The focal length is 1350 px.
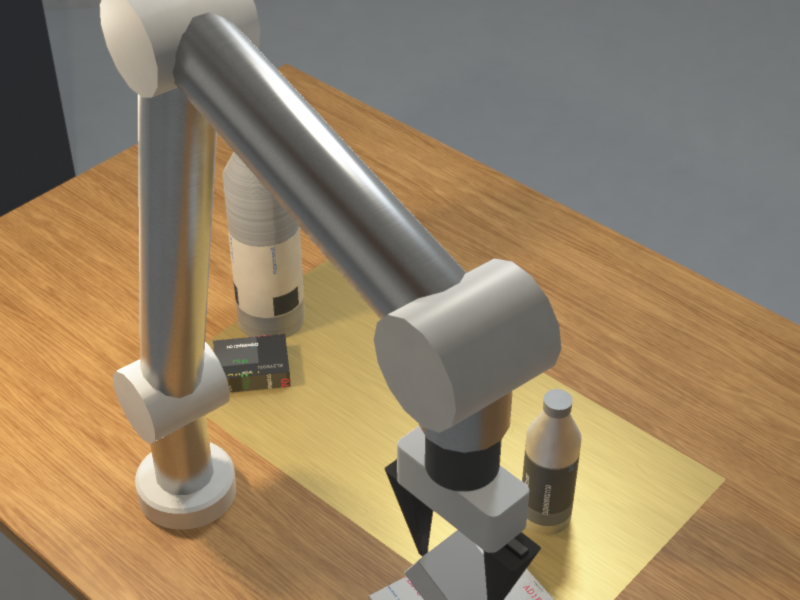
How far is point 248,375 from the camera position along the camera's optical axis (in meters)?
1.643

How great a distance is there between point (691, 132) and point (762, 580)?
7.116 feet

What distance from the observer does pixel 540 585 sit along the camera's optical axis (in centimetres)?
140.9

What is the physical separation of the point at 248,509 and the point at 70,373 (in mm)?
325

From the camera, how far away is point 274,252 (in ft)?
5.367

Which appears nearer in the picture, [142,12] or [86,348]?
[142,12]

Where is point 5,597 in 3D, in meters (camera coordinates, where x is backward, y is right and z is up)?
(-2.363, -0.692, -0.522)

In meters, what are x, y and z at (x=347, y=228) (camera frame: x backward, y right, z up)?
(-0.910, -0.035, 0.048)

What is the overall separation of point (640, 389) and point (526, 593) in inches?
14.43

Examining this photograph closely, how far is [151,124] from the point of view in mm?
1087

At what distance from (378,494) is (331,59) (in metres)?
2.365

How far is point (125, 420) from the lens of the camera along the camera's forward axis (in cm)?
162.3

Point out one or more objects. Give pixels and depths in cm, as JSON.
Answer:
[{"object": "box", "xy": [254, 362], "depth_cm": 166.0}]

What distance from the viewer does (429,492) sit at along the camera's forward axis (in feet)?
3.220

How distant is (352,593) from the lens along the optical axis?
4.699 ft

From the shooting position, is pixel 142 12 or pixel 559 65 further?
pixel 559 65

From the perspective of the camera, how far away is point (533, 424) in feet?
4.669
